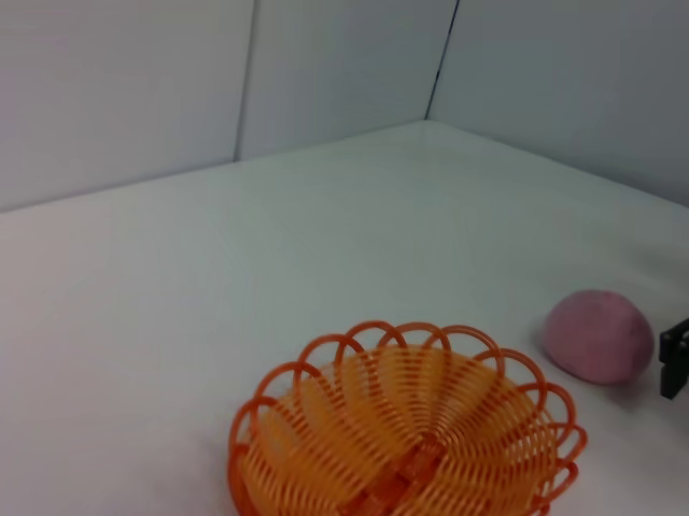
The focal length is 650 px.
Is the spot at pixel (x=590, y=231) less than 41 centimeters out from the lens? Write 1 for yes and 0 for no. 0
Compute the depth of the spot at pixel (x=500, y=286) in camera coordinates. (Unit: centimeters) 48.4 centimeters
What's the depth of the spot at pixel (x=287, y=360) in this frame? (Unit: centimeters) 35.6 centimeters
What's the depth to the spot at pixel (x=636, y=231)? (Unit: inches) 25.5 inches
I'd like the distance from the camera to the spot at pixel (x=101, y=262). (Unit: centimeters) 40.8 centimeters
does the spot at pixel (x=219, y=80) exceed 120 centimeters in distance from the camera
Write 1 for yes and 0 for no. 0
